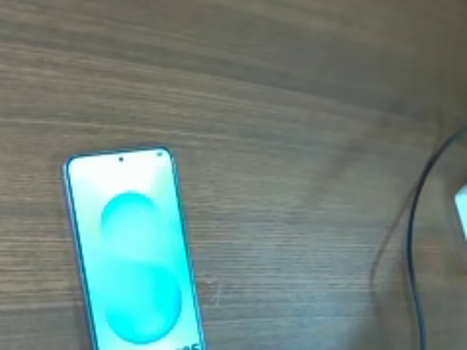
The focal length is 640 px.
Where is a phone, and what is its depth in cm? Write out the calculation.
Location: (127, 223)
Endpoints: (80, 277), (190, 258)
Size in pixels = sqrt((190 - 80)^2 + (277 - 258)^2) = 112 px
True size ≈ 6.8 cm
Distance from the camera = focal length * true size / size in pixels = 640 * 6.8 / 112 = 38.9 cm
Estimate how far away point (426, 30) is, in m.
0.57
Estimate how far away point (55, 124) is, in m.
0.37
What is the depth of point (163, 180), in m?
0.40
